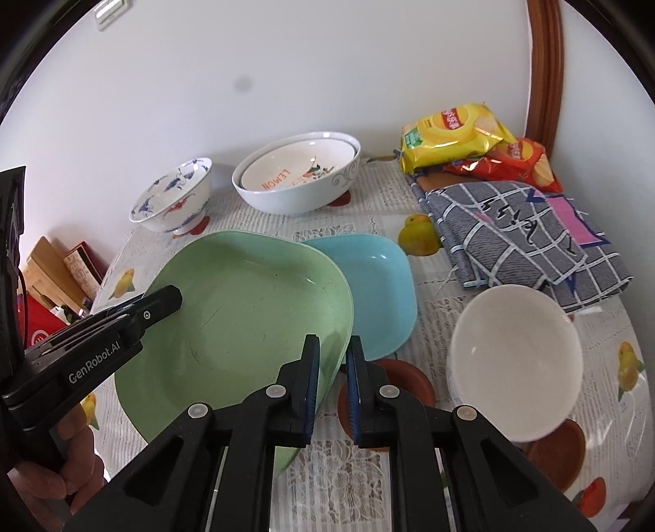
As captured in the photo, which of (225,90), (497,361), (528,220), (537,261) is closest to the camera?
(497,361)

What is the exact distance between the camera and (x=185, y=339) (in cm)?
14.9

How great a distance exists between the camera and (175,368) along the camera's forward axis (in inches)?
5.44

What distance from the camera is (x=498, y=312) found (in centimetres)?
17.1

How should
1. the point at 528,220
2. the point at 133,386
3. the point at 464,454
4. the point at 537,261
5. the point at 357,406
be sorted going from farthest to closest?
1. the point at 528,220
2. the point at 537,261
3. the point at 133,386
4. the point at 357,406
5. the point at 464,454

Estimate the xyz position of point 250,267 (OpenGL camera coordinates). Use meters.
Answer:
(-0.057, 0.008, -0.170)

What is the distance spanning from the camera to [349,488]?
0.148 meters

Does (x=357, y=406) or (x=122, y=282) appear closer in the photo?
(x=357, y=406)

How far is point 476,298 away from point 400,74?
1.347 feet

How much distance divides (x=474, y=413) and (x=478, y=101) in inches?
21.68

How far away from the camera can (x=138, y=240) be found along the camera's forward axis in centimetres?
42.0

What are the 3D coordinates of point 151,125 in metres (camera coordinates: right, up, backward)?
(-0.370, 0.314, -0.340)

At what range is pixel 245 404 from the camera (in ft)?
0.226

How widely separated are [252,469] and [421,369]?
0.186 metres

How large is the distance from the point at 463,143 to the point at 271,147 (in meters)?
0.315

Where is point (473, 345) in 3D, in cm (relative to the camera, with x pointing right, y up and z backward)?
(10.9, -5.1, -16.9)

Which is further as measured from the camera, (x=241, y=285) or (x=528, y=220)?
(x=528, y=220)

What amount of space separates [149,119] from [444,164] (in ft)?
1.860

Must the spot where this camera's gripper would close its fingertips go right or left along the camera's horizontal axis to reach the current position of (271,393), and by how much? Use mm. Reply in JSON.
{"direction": "left", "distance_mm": 21}

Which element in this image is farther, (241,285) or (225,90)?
(225,90)

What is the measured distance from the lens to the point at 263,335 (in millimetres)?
147

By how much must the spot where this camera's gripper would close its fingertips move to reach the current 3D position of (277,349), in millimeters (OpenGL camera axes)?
(-33, -4, -12)

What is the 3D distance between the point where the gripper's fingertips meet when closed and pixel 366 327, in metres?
0.106

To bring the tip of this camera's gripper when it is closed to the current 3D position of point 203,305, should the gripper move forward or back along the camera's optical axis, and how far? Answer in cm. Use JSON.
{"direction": "forward", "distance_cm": 3.2}

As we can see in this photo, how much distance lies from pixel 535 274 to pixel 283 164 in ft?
1.325

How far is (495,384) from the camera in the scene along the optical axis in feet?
0.554

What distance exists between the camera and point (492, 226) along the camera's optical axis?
0.213 metres
